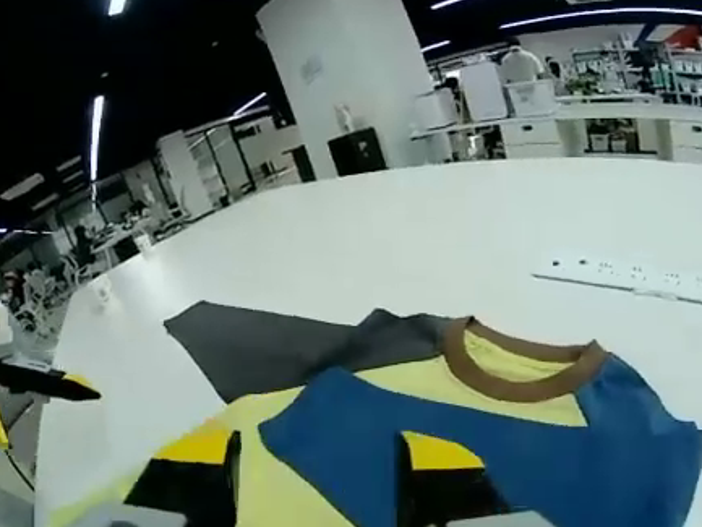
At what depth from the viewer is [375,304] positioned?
0.390 metres

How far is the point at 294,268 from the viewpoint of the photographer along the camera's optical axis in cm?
57.0

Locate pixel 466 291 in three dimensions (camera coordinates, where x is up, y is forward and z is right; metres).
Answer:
(-0.029, 0.357, 0.126)

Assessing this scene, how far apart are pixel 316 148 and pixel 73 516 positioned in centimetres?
321.1

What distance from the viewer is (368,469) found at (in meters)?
0.188

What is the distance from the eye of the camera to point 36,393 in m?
0.227

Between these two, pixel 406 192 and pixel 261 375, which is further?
pixel 406 192

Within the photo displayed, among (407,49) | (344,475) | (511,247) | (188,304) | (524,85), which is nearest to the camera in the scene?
(344,475)

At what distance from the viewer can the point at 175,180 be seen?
203.50 inches

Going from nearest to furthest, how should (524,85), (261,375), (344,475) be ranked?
(344,475) < (261,375) < (524,85)

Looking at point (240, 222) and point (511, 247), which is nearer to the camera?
point (511, 247)

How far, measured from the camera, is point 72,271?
410.8 cm

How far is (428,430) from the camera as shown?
206 mm

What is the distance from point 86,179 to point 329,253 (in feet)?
19.925

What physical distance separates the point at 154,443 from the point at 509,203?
624 millimetres

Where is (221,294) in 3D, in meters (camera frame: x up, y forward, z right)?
(-0.053, 0.557, -0.222)

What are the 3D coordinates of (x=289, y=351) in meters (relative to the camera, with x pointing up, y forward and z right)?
(-0.092, 0.346, -0.064)

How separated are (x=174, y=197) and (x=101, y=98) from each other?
2.394m

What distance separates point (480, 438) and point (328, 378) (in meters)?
0.138

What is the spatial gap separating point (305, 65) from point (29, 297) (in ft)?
17.782

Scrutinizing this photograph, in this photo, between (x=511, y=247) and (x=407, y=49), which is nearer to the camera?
(x=511, y=247)

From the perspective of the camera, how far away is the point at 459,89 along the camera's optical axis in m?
2.169

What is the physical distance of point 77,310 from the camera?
0.811 metres
